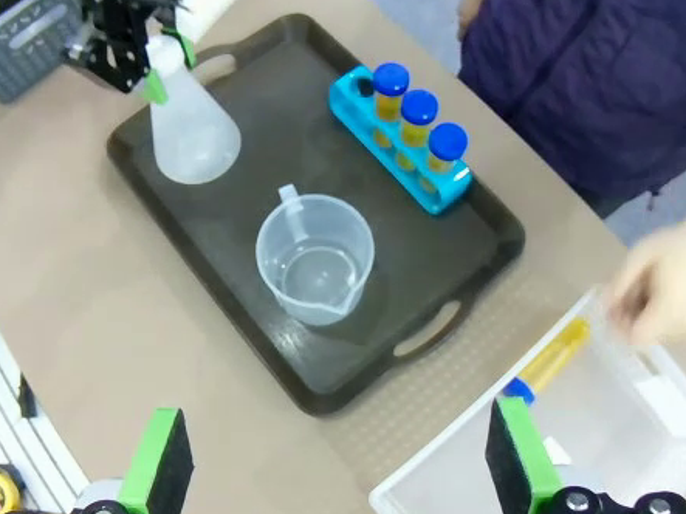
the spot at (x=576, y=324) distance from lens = 47.9 centimetres.
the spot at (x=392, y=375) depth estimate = 51.1 centimetres.
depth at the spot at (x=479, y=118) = 62.1 centimetres.
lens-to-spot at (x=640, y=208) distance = 156.0 centimetres.
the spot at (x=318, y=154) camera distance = 60.1 centimetres.
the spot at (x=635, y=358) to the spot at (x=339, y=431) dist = 30.0 centimetres.
